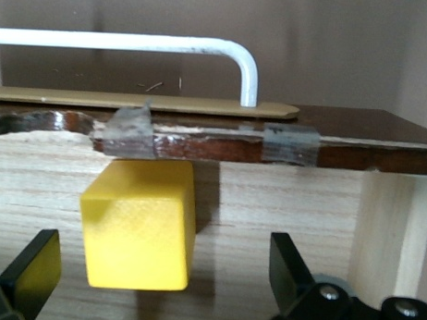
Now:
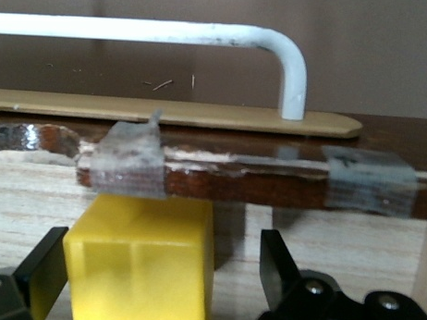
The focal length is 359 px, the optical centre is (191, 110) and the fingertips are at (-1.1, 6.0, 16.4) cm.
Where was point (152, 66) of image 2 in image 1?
[144, 70]
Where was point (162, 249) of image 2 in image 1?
[153, 203]
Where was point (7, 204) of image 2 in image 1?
[27, 183]
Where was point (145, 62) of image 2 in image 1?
[138, 66]
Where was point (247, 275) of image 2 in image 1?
[222, 236]
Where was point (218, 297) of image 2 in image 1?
[199, 255]
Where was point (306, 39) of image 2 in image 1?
[275, 47]
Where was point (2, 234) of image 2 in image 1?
[22, 208]
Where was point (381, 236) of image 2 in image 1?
[326, 201]
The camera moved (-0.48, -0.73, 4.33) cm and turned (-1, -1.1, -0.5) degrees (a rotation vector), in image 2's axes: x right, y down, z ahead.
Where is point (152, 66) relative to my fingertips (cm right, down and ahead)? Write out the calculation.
Same point in image 1: (144, 70)
Lens distortion: small
With the camera's turn undone = (144, 70) rotated by (1, 1.1, 0.5) degrees = (151, 63)
Parallax in y = 63 − 66 = -3 px, too small to triangulate
Estimated depth ≈ 27.7 cm
Right of the camera = (x − centre x) × depth / focal length = (152 − 191) × 27.7 / 359 = -3.0 cm
Down from the camera = (y − centre y) × depth / focal length = (66 − 110) × 27.7 / 359 = -3.4 cm
Offset = (right, down, depth) − fingertips = (-3.0, -3.4, 27.7) − (-1.1, 6.0, 16.4) = (-1.9, -9.4, 11.3) cm
If I closed now, would that point be between the fingertips? no
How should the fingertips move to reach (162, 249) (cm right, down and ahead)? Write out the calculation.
Same point in image 1: (153, 203)
Lens distortion: small
With the camera's turn undone = (153, 203) rotated by (1, 1.1, 0.5) degrees = (159, 196)
Parallax in y = 196 − 249 = -53 px
Pixels from centre = 196 − 110 = 86 px
Depth = (focal length × move down − pixels from centre × move ahead) / parallax = (359 × (-0.73) − 86 × 4.33) / (-53) = (-262.07 − 372.38) / (-53) = -634.45 / (-53) = 12.0 cm
Right of the camera = (x − centre x) × depth / focal length = (162 − 191) × 12.0 / 359 = -1.0 cm
Down from the camera = (y − centre y) × depth / focal length = (249 − 110) × 12.0 / 359 = 4.6 cm
Offset = (right, down, depth) − fingertips = (-1.0, 4.6, 12.0) − (-1.1, 6.0, 16.4) = (0.1, -1.4, -4.4) cm
If I closed now, would that point be between the fingertips? no
